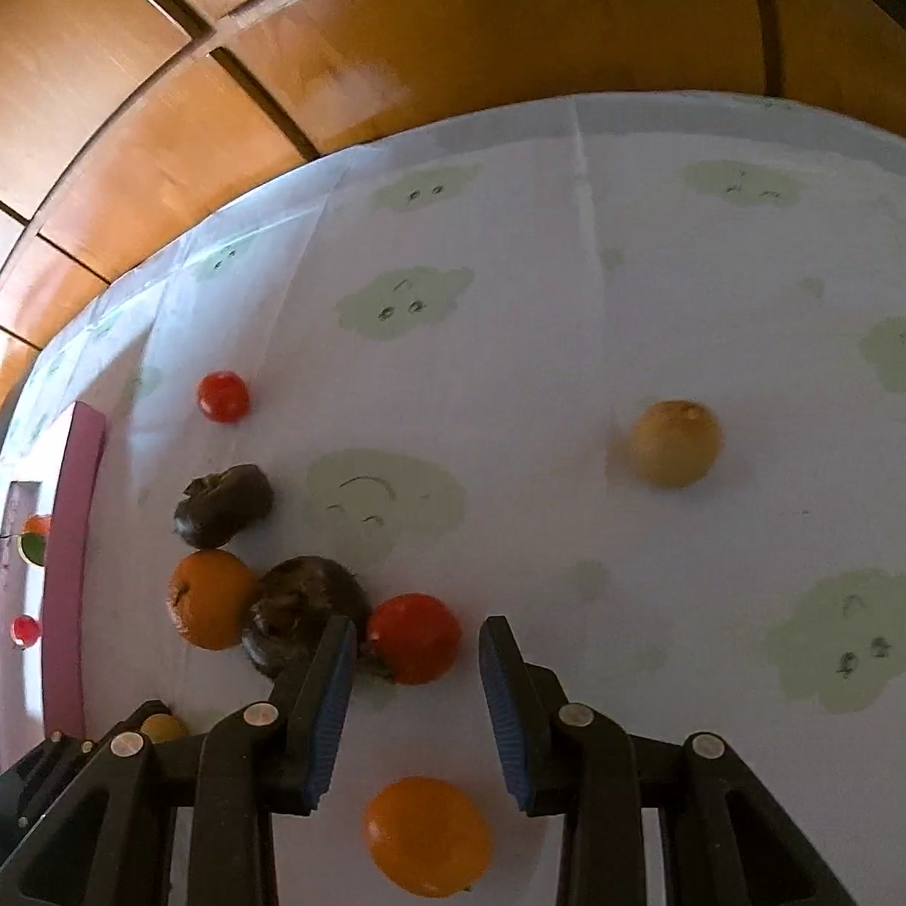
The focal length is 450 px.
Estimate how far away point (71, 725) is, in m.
0.192
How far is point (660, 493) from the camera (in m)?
0.124
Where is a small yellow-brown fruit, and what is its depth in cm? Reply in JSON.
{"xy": [677, 441], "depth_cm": 10.9}
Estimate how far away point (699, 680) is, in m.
0.104
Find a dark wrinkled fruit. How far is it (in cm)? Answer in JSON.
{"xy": [219, 503], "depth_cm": 15.5}
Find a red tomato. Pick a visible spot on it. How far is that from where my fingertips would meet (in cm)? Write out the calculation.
Where the fingertips would meet: pixel (421, 633), depth ≈ 12.9 cm
Red tomato: pixel (416, 633), depth ≈ 12.3 cm
Ahead = object depth − fingertip depth = 12.3 − 12.9 = -0.6 cm
Right of the fingertips ≈ -0.1 cm
Down from the fingertips ≈ -0.2 cm
Straight-line distance = √(ahead² + right² + down²) = √((-0.6)² + (-0.1)² + (-0.2)²) = 0.6 cm
